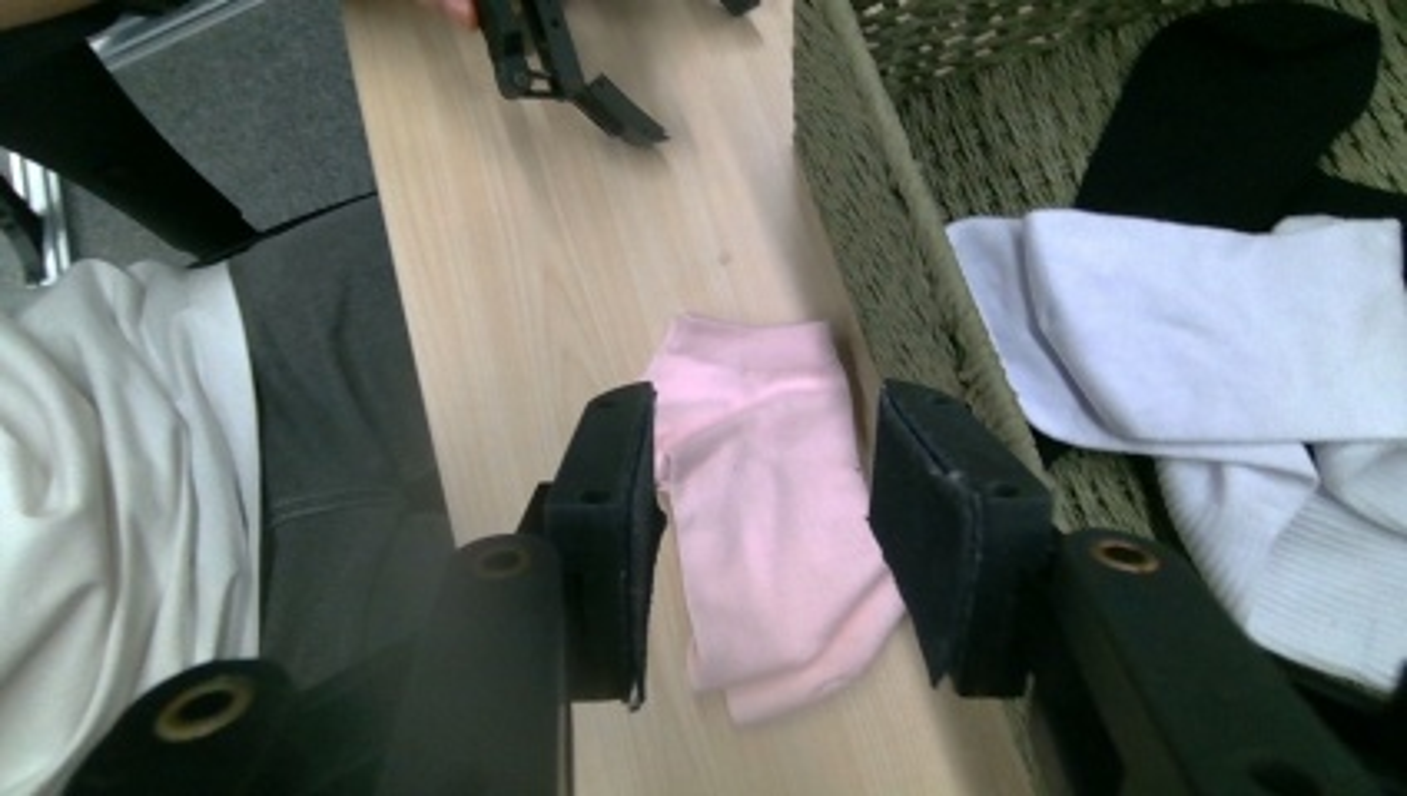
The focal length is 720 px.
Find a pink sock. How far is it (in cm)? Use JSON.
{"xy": [788, 585], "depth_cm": 27.2}
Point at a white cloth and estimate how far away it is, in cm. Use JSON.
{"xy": [131, 426], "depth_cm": 35.7}
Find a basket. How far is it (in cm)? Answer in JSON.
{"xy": [954, 91], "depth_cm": 31.3}
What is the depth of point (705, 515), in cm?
27.6
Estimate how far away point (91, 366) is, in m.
0.367
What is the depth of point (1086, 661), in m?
0.060
